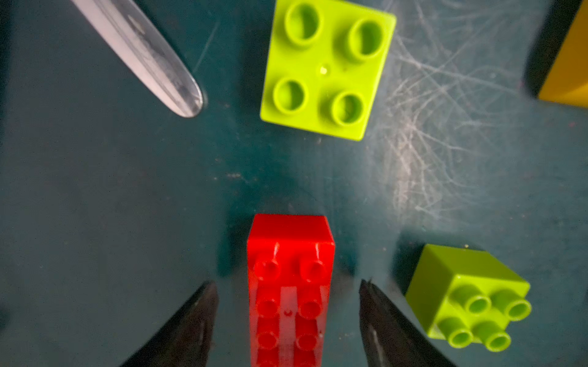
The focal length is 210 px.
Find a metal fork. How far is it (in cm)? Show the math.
Pixel: (140, 53)
Opposite edges: (125, 64), (161, 34)
Apparent size = sqrt((161 - 125)^2 + (64 - 34)^2) = 47 px
Physical size ≈ 1.6 cm
Distance = focal length * physical size / apparent size = 210 * 1.6 / 47 = 7.1 cm
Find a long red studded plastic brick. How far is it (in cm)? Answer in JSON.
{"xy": [289, 295], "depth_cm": 7.7}
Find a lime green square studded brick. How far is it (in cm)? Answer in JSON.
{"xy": [328, 68], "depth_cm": 6.2}
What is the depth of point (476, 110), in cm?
8.2
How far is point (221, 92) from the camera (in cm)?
7.8
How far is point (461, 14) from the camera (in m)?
0.072
